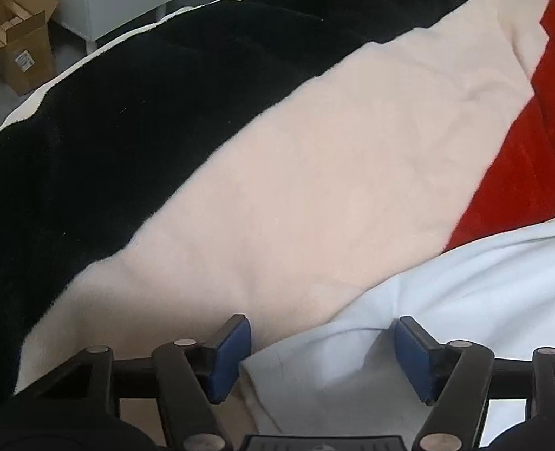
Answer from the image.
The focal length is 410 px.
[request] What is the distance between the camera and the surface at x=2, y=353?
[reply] 11.8 cm
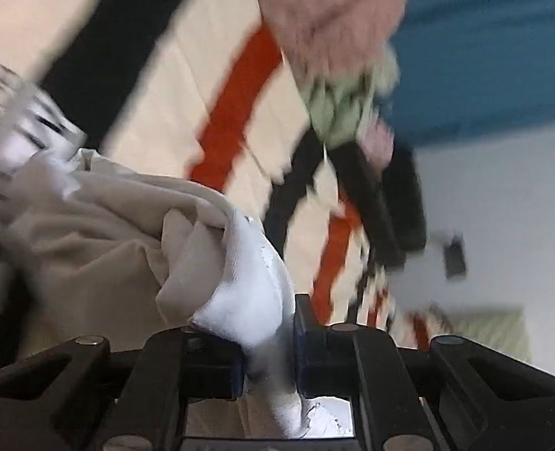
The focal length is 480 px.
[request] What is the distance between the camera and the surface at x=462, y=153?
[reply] 219.1 cm
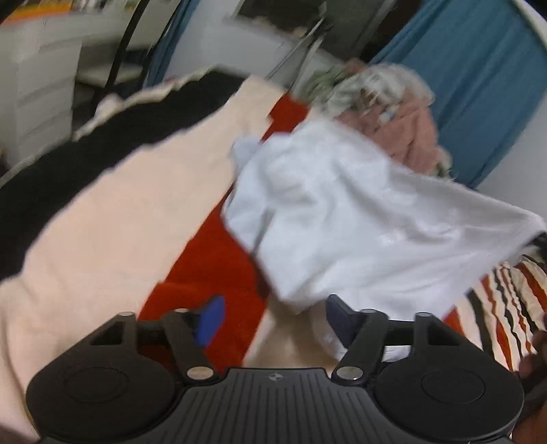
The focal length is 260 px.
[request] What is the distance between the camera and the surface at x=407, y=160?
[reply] 118.5 cm
